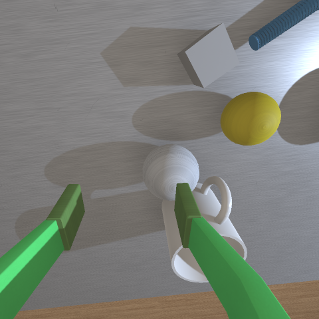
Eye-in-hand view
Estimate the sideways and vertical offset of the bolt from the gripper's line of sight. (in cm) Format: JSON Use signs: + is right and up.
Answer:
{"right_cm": 14.6, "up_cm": 12.7}
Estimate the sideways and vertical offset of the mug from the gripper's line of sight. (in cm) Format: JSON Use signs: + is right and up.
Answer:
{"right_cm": 8.7, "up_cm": -6.1}
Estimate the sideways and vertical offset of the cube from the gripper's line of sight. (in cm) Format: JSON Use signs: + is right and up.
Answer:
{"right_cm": 7.0, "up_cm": 9.7}
